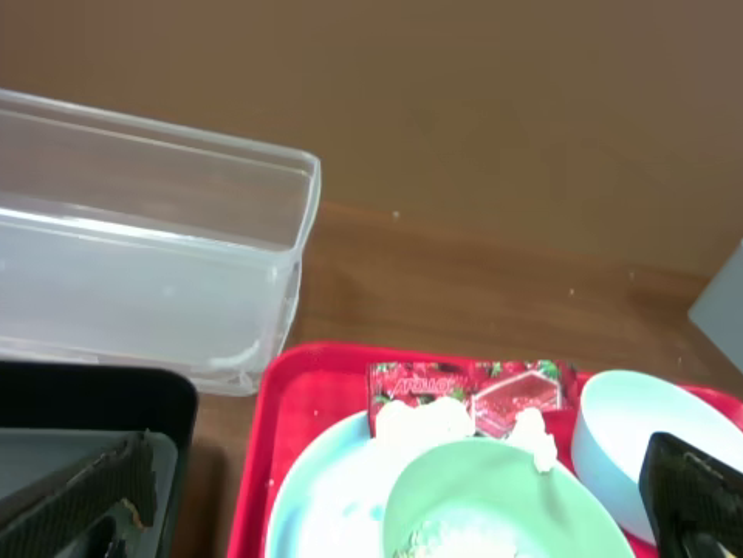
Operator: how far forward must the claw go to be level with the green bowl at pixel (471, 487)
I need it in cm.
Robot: 12.1
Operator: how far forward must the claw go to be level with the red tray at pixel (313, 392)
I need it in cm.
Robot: 19.9
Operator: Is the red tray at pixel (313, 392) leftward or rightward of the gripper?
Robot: left
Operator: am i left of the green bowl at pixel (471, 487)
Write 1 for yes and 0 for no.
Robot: 1
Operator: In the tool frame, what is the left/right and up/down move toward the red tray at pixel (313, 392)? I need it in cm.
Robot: left 5.9, down 14.4
